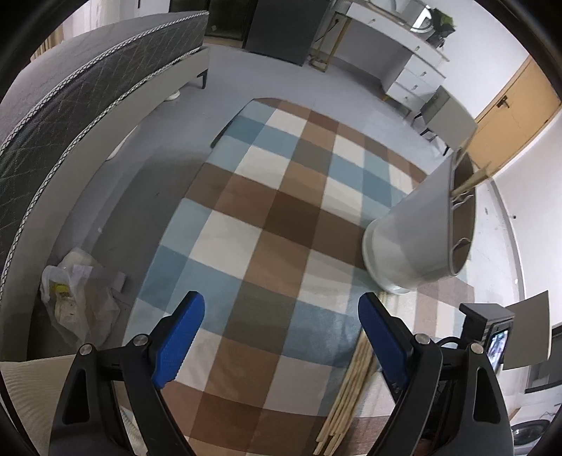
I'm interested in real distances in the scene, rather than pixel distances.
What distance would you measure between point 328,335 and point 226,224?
168 millimetres

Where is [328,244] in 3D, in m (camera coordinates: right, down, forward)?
(0.059, 0.007, 0.263)

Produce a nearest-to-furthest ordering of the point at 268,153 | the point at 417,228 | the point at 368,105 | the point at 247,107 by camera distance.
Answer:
the point at 417,228, the point at 268,153, the point at 247,107, the point at 368,105

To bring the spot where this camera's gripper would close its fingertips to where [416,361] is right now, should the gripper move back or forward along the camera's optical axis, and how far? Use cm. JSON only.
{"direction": "back", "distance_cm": 7.1}

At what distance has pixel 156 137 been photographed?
0.66 metres

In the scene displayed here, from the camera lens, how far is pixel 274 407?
0.17 meters

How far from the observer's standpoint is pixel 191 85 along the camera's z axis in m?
0.84

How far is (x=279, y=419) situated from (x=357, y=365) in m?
0.11

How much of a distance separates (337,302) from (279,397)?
0.412ft

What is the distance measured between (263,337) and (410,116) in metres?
2.12

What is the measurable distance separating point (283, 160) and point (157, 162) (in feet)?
1.83

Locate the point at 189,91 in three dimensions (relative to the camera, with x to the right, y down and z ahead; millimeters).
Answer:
(-452, -739, 821)

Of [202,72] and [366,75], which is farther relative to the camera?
[366,75]

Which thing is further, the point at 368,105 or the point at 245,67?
the point at 368,105

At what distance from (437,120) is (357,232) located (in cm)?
166.0

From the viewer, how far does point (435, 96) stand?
44.06 inches

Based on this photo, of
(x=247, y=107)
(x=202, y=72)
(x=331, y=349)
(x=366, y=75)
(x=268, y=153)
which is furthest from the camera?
(x=366, y=75)

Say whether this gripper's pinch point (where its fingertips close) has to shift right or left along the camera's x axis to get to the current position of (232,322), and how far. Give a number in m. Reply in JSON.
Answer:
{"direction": "left", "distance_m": 0.047}

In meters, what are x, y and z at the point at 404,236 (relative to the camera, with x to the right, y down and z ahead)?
(0.126, -0.003, 0.193)

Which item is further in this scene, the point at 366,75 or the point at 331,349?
the point at 366,75

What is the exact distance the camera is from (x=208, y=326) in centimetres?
19.0

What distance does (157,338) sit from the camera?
0.229 ft

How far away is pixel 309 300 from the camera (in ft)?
0.75

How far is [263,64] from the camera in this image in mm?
1122

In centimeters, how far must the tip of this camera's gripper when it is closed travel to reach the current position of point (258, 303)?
9.1

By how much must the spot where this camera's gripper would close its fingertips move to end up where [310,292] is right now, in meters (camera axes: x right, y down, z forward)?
(0.033, 0.023, 0.102)

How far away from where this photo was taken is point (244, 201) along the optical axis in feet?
0.84
